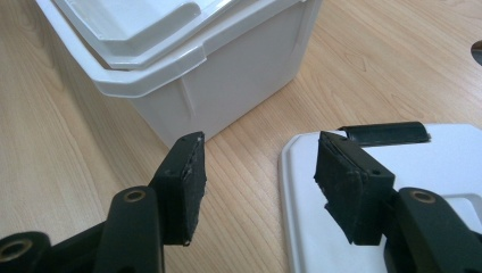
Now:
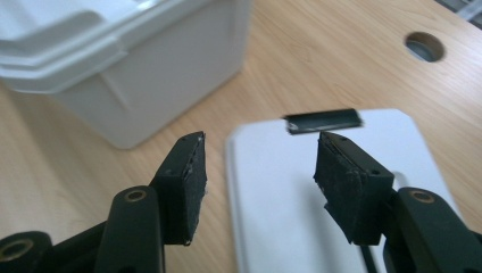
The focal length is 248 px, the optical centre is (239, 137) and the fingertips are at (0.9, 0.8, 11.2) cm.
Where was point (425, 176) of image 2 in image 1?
out of view
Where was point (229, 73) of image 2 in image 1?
[284, 81]
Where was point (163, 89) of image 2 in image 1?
[225, 96]
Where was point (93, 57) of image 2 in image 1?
[180, 63]
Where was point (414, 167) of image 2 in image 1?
out of view
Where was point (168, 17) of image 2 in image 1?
[247, 24]
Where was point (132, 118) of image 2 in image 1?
[193, 124]
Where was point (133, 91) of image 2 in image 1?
[201, 97]
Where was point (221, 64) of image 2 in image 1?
[279, 72]
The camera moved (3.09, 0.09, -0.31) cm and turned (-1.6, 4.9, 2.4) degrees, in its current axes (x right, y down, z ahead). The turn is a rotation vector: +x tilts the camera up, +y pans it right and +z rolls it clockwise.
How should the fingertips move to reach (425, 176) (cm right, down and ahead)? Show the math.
In image 1: out of view, so can't triangulate
Depth ≈ 20.6 cm
Right of the camera ≈ 15.6 cm
Down from the camera ≈ 3.3 cm
From the fingertips = (right, down, depth) - fingertips = (15.6, 3.3, 20.6) - (0.9, 0.8, 11.2) = (14.7, 2.5, 9.4) cm
If I closed now, would that point be between the fingertips? no
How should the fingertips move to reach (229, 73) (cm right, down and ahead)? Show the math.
In image 1: (284, 81)
Lens distortion: small
Without the rotation = (284, 81) rotated by (1.6, -4.9, -2.4) degrees = (260, 73)
Parallax in x = 260 - 229 = 31 px
Pixels from centre = 260 - 239 = 21 px
Depth = (focal length · move right - pixels from centre · move ahead) / parallax = (248 · 3.09 - 21 · (-0.31)) / 31 = (766.32 - (-6.51)) / 31 = 772.83 / 31 = 24.9 cm
Right of the camera = (x - centre x) · depth / focal length = (229 - 239) · 24.9 / 248 = -1.0 cm
Down from the camera = (y - centre y) · depth / focal length = (73 - 137) · 24.9 / 248 = -6.4 cm
From the fingertips = (right, down, depth) - fingertips = (-1.0, -6.4, 24.9) - (0.9, 0.8, 11.2) = (-1.9, -7.2, 13.7) cm
If I closed now, would that point be between the fingertips? no
